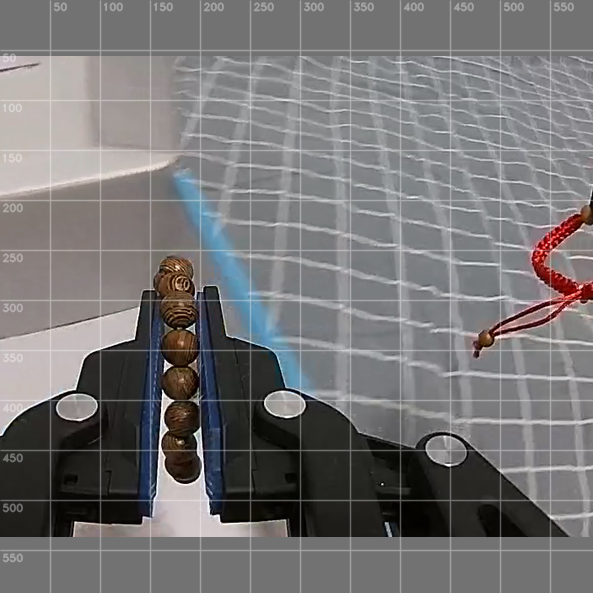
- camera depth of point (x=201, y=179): 444 mm
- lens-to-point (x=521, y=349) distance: 390 mm
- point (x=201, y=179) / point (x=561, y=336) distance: 346 mm
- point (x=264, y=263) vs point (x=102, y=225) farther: point (x=264, y=263)
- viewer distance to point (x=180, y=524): 268 mm
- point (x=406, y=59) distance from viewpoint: 701 mm
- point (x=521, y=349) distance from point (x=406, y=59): 496 mm
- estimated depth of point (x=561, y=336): 403 mm
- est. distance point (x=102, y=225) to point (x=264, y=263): 150 mm
